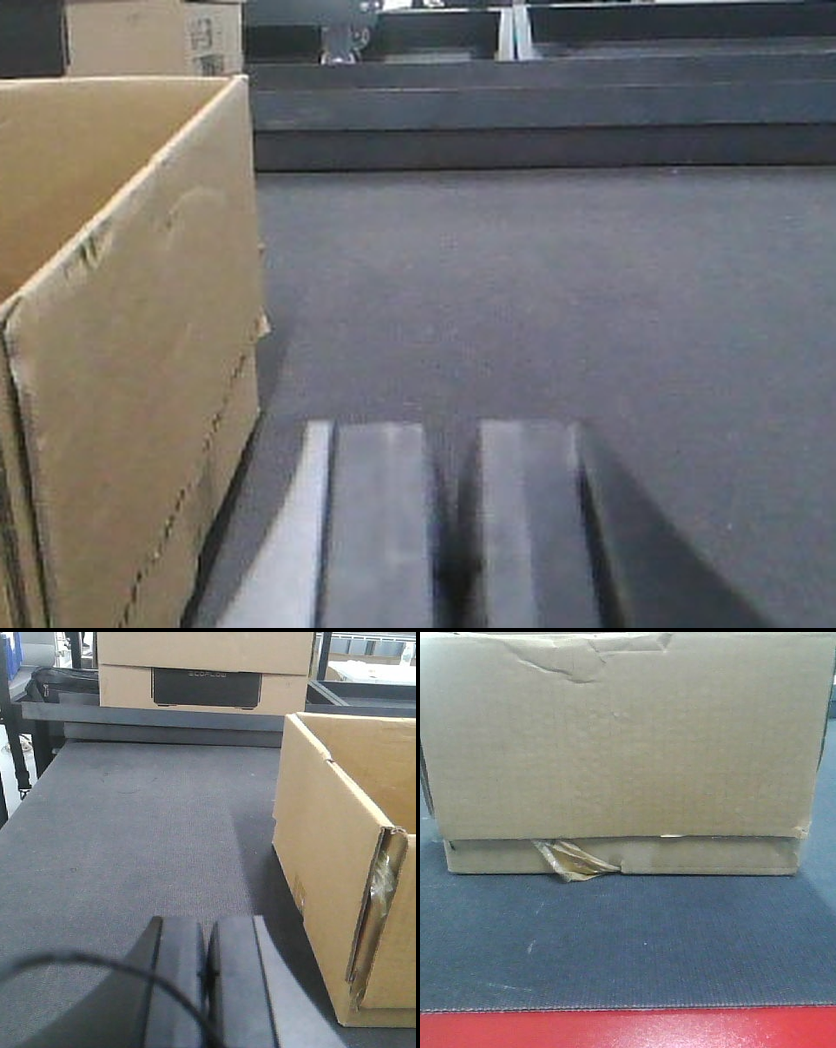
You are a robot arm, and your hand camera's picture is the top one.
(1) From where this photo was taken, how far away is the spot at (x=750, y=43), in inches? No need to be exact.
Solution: Somewhere near 69 in.
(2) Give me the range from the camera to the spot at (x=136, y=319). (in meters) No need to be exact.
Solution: I'd estimate 0.40 m.
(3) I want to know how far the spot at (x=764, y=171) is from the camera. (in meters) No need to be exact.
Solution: Close to 0.97 m.
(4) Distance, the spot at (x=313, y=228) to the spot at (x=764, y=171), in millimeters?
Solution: ~397 mm
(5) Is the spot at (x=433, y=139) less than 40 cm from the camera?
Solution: No
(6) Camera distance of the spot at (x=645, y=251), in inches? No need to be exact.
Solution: That's 33 in.
